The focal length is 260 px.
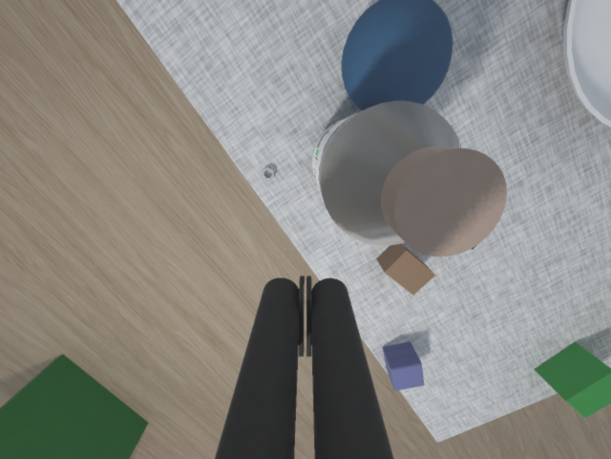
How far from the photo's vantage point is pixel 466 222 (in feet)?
0.234

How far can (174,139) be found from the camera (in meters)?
0.892

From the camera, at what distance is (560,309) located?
27.2cm

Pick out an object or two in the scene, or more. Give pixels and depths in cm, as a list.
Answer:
- nut [271,170]: 21.6 cm
- block [405,268]: 22.4 cm
- bottle [416,190]: 6.8 cm
- cube [403,366]: 25.6 cm
- ball [397,53]: 13.7 cm

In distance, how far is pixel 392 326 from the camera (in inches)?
10.89

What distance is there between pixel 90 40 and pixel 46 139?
36.5cm

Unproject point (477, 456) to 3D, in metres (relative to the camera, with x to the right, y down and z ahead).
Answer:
(0.982, 1.292, 1.472)

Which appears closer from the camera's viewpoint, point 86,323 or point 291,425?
point 291,425

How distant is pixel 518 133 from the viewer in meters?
0.214

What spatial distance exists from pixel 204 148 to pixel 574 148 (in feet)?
3.025

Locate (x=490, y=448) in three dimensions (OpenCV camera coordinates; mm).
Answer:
(1038, 1231, 1451)

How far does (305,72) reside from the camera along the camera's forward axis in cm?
19.7

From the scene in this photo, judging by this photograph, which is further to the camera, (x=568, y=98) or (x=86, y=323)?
(x=86, y=323)

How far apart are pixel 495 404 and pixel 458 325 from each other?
0.138 meters

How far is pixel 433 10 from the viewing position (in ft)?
0.447

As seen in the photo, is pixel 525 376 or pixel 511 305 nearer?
pixel 511 305

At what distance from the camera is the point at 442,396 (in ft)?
1.023

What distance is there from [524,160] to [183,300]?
1.191 meters
